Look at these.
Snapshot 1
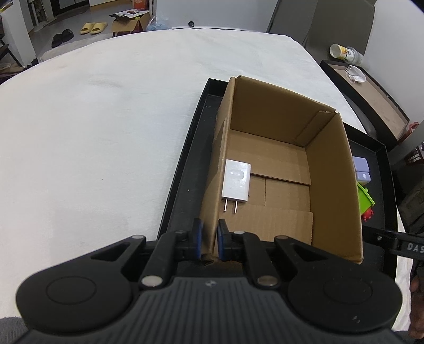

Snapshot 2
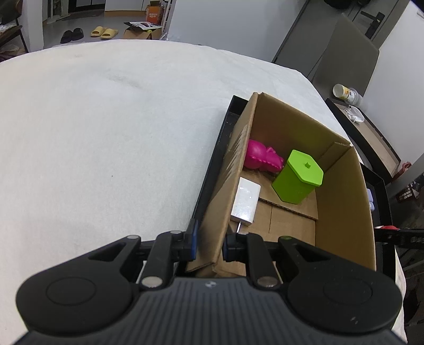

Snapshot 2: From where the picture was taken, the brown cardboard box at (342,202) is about 199 mm away.
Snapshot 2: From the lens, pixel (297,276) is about 60 mm away.
